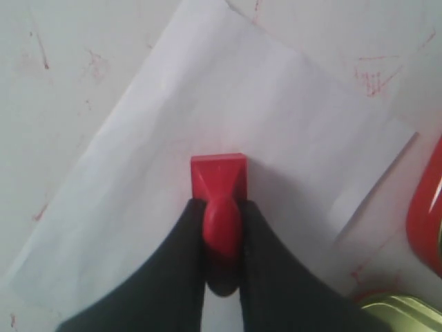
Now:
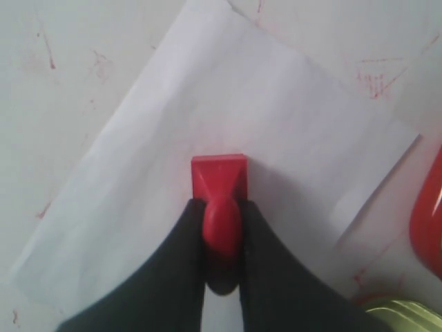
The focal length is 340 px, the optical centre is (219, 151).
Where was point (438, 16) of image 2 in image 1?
out of view
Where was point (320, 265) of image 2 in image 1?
[318, 263]
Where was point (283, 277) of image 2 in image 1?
on the gripper
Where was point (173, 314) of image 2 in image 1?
on the gripper
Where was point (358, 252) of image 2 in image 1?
[356, 250]
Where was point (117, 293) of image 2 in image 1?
on the gripper
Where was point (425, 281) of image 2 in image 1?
[421, 276]
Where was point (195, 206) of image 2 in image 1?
on the gripper
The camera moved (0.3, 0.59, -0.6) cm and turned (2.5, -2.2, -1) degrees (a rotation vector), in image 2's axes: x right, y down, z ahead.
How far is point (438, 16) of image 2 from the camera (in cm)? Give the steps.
In image 1: out of view, so can't triangulate
Estimated depth ≈ 14.1 cm
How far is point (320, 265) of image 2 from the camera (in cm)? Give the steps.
In image 1: (318, 263)
Lens distortion: small
Without the rotation = (318, 263) rotated by (-2.5, 2.2, 1) degrees = (332, 283)
Shift in y = 283 - 265 = 18 px
Pixels from centre = 283 - 151 = 132 px
Depth = (focal length × move down - pixels from centre × move ahead) / shift = (340 × 0.59 - 132 × (-0.6)) / 18 = (200.6 - (-79.2)) / 18 = 279.8 / 18 = 15.5 cm
